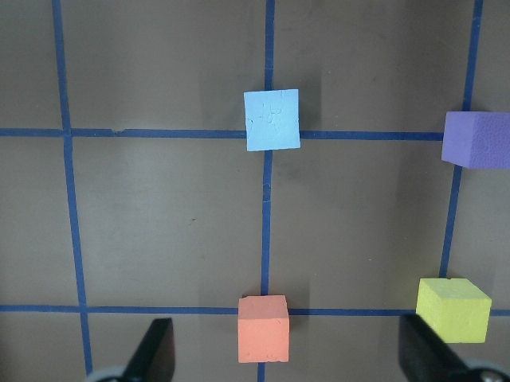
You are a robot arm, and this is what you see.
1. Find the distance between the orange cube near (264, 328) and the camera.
Approximately 438 mm.
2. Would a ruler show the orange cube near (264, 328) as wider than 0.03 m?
yes
